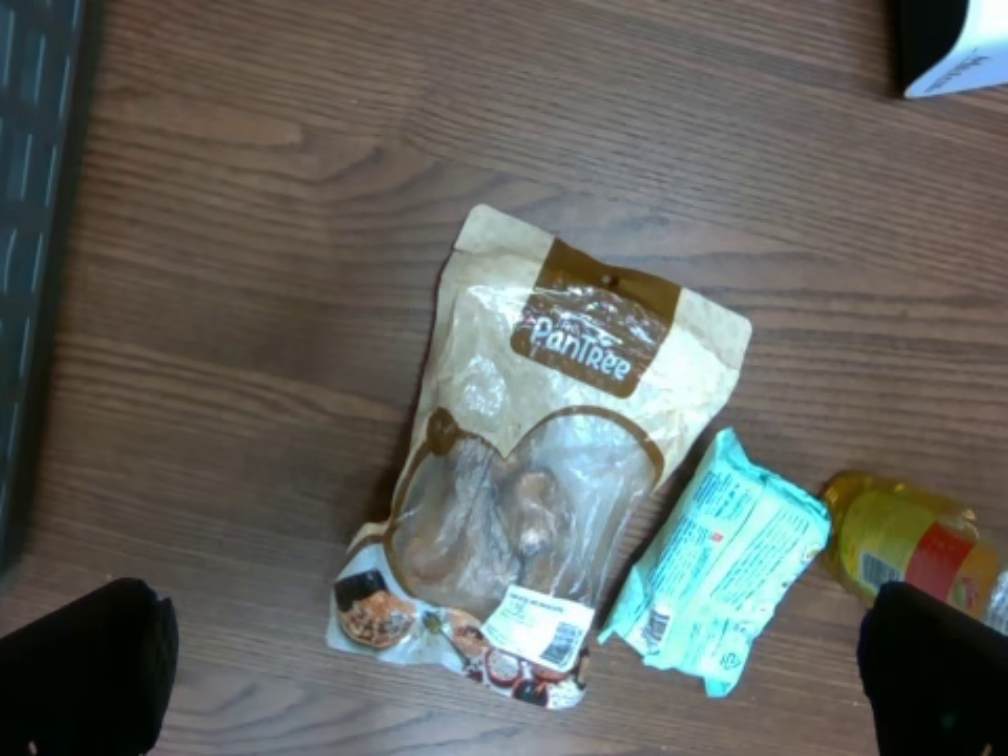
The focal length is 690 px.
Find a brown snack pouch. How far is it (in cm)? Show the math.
Pixel: (586, 358)
Opposite edges: (449, 667), (614, 267)
Size in the image = √((614 − 449)² + (667 − 267)²) = 433 px
Actual size ≈ 21.3 cm
Distance = focal length × actual size / size in the image = 690 × 21.3 / 433 = 33.9 cm
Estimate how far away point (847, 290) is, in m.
0.359
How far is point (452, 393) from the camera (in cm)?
32.3
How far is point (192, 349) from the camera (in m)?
0.339
